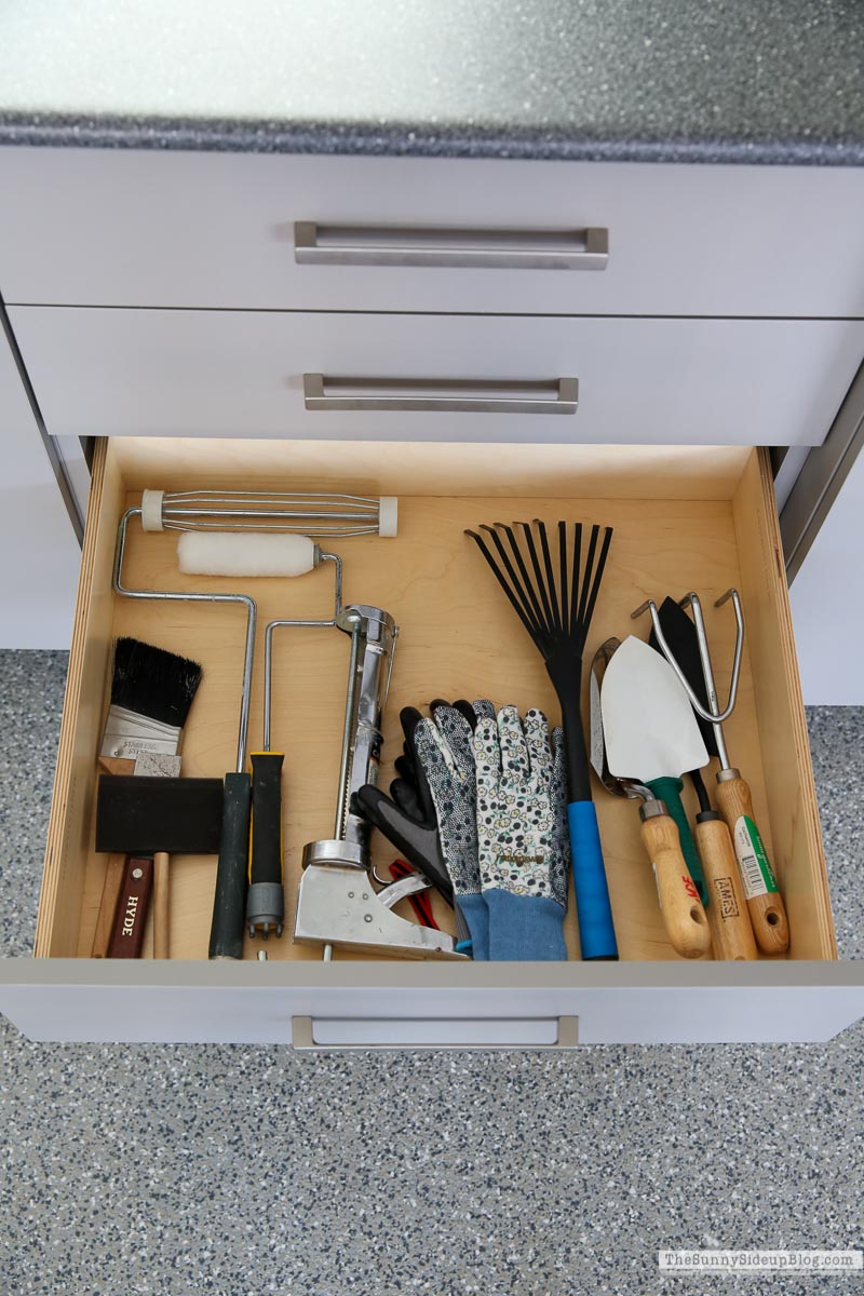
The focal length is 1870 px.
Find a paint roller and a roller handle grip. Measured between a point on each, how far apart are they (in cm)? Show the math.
Paint roller: pixel (251, 552), depth ≈ 160.8 cm
Roller handle grip: pixel (232, 869), depth ≈ 147.2 cm
Offset across the image ≈ 25.7 cm
Depth offset = 160.8 - 147.2 = 13.6 cm
Total distance = sqrt(offset across the image^2 + depth offset^2) = sqrt(25.7^2 + 13.6^2) = 29.1 cm
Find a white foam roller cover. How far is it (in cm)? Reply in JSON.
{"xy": [245, 553], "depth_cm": 160.7}
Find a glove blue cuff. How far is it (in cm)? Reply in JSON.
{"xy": [524, 927], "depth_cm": 144.8}
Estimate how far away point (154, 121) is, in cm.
126.5
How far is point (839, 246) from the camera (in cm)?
137.6
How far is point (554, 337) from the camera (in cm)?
146.0
